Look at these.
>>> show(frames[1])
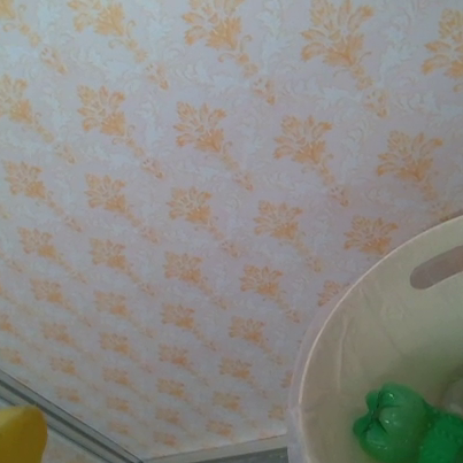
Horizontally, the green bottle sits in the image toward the right.
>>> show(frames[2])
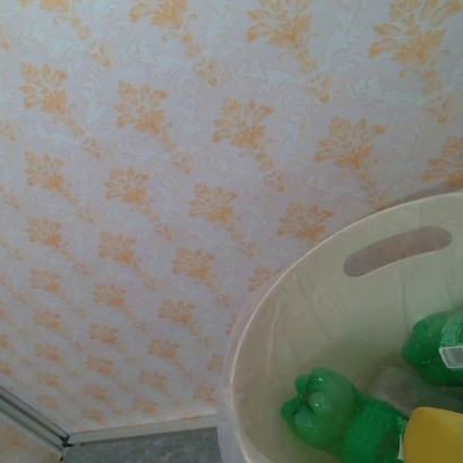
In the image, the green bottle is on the right.
